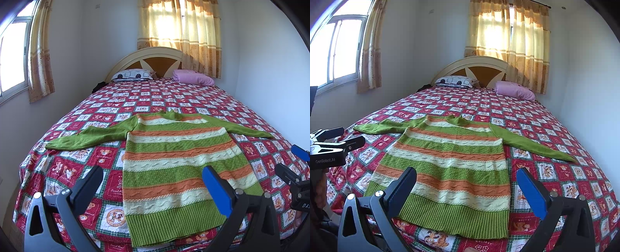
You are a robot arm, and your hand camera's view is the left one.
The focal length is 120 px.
is the pink pillow near (193, 78) further away than 70 cm from cam
Yes
How far away does the headboard near (147, 57) sit from the point where this was shot in cm?
169.1 cm
Of the patterned pillow near (134, 74) and the small knitted sweater near (174, 161), which has the smaller depth?
The small knitted sweater
Depth estimate for the point at (217, 113), please. Answer in cm.
67.0 cm
I want to know how far the pink pillow near (193, 78) is from the headboard near (147, 57). Answer in cm.
86.7 cm
Identify whichever of the point at (123, 131) and the point at (53, 119) lies farther from the camera.
The point at (53, 119)
Distance of the point at (162, 31) from the lens in cm?
143.6 cm
At what distance from the camera does the point at (167, 190) appear in cm?
26.5 cm
